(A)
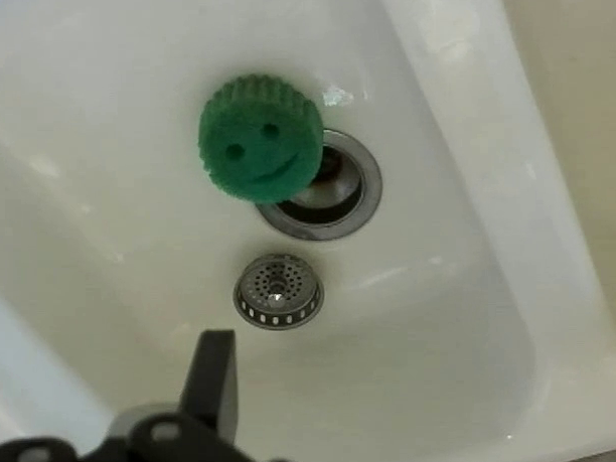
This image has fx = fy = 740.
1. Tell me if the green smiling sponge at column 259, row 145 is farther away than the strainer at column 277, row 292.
no
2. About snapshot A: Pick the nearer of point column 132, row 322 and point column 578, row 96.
point column 578, row 96
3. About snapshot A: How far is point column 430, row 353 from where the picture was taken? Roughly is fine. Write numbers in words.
twenty-four inches
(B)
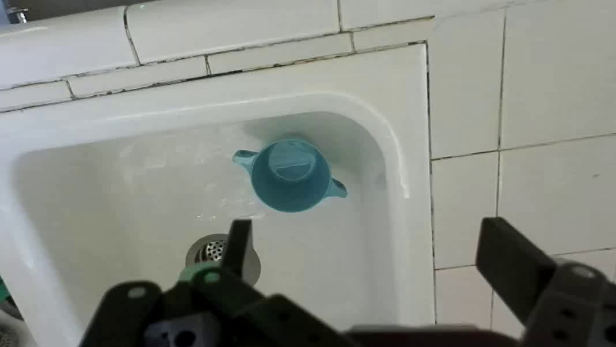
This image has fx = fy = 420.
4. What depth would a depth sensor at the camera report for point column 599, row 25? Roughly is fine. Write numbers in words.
seventeen inches
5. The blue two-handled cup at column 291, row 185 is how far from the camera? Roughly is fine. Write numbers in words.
twenty-two inches
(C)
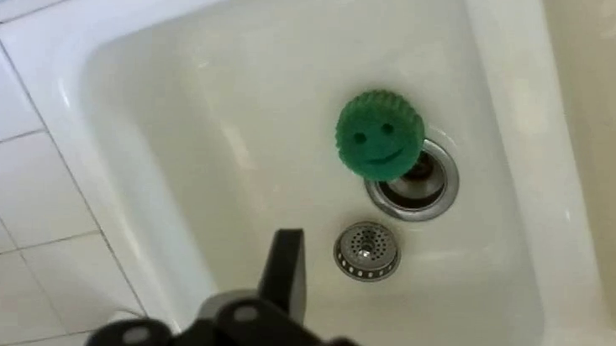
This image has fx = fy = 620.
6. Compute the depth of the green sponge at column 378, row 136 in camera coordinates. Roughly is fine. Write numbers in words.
twenty-seven inches
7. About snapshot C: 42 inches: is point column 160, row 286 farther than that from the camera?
no
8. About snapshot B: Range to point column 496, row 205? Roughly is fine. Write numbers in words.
twenty inches
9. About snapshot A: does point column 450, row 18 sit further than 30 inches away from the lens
no
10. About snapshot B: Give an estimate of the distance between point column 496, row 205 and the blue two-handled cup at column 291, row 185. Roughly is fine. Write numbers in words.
ten inches
